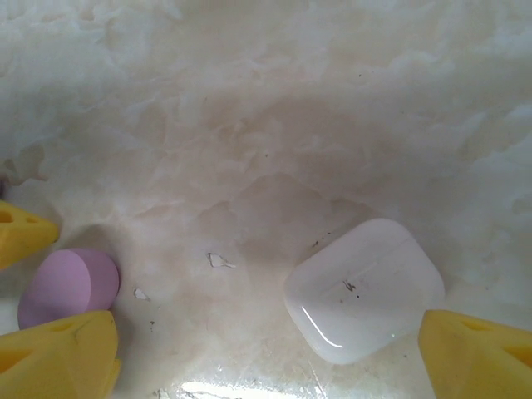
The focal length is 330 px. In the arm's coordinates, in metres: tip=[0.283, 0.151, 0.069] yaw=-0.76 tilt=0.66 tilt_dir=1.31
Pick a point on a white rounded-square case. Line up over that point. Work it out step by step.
White rounded-square case: at (364, 289)
Where the gripper would land: (305, 300)
Error right in the picture ~ 0.024 m
Error up in the picture ~ 0.005 m
Picture right, in the arm's axes = (cos(yaw), sin(yaw)) = (cos(-0.76), sin(-0.76)) = (0.725, -0.689)
Picture up, in the arm's axes = (-sin(yaw), cos(yaw)) = (0.689, 0.725)
Move = error right * picture right + error up * picture up = 0.024 * (0.725, -0.689) + 0.005 * (0.689, 0.725) = (0.021, -0.013) m
Target = tip + move = (0.283, 0.151) + (0.021, -0.013) = (0.304, 0.138) m
Distance to move = sqrt(0.021**2 + (-0.013)**2) = 0.025 m
Lined up before the move (within 0.02 m)? 0.025 >= 0.02, so no
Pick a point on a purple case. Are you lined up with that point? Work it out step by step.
Purple case: at (66, 287)
Where the gripper would land: (305, 300)
Error right in the picture ~ -0.124 m
Error up in the picture ~ 0.001 m
Picture right, in the arm's axes = (cos(yaw), sin(yaw)) = (cos(-0.76), sin(-0.76)) = (0.725, -0.689)
Picture up, in the arm's axes = (-sin(yaw), cos(yaw)) = (0.689, 0.725)
Move = error right * picture right + error up * picture up = -0.124 * (0.725, -0.689) + 0.001 * (0.689, 0.725) = (-0.089, 0.086) m
Target = tip + move = (0.283, 0.151) + (-0.089, 0.086) = (0.194, 0.237) m
Distance to move = sqrt((-0.089)**2 + 0.086**2) = 0.124 m
Lined up (within 0.02 m)? 0.124 >= 0.02, so no
